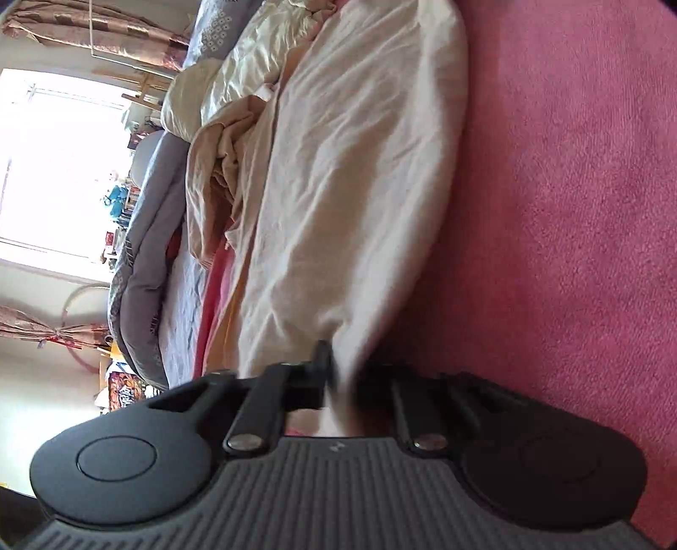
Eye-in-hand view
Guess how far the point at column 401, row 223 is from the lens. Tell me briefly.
Roughly 12.8 centimetres.
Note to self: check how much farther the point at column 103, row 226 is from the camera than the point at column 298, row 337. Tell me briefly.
215.0 centimetres behind.
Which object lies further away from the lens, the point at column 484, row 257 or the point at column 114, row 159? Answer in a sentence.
It would be the point at column 114, row 159.
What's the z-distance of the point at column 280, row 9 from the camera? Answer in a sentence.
It's 40.8 centimetres away.
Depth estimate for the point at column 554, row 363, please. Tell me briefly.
About 8.2 centimetres from the camera.
